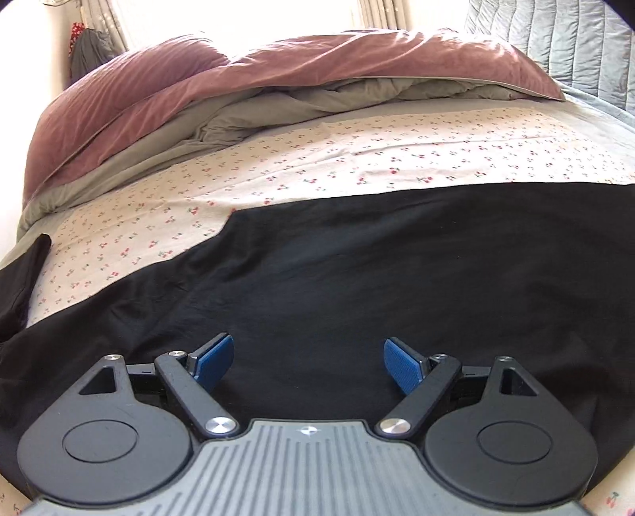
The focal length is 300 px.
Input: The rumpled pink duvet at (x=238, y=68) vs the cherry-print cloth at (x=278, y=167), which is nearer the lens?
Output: The cherry-print cloth, by the look of it.
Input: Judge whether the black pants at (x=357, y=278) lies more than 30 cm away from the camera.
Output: No.
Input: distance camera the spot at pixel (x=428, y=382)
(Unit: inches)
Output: About 3.2 in.
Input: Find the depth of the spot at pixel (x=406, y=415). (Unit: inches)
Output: About 2.5 in.
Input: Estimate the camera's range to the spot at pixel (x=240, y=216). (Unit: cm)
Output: Somewhere near 28.3 cm.
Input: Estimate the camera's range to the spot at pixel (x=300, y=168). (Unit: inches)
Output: Looks like 14.6 in.
